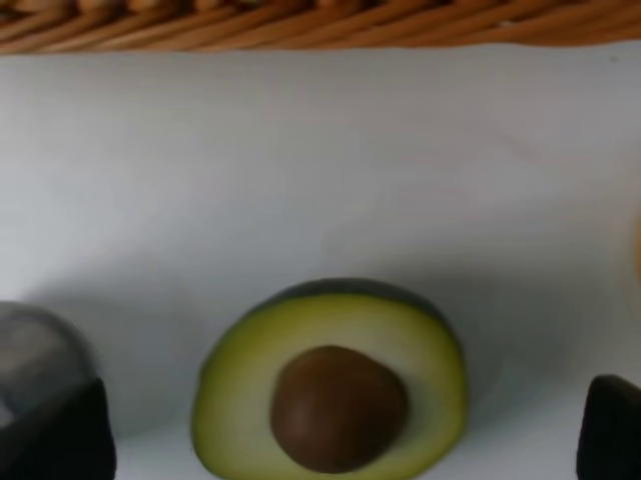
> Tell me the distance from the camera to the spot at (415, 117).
199 millimeters
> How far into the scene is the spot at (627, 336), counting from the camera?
194 millimeters
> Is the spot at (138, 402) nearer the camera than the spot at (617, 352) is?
Nope
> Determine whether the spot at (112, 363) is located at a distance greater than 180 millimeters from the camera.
Yep
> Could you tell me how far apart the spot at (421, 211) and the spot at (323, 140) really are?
41 millimeters
